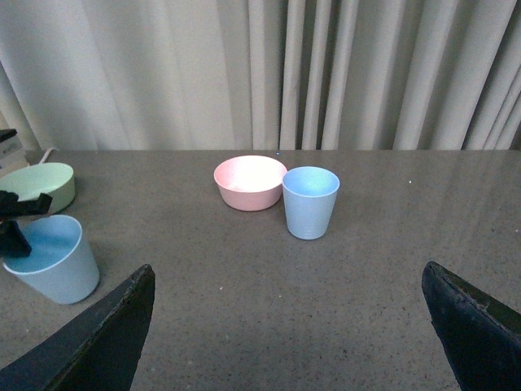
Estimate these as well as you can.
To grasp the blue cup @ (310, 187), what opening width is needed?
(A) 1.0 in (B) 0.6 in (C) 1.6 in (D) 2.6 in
(D)
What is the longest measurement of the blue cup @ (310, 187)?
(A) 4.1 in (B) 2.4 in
(A)
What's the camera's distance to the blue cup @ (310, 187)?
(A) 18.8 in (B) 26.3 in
(A)
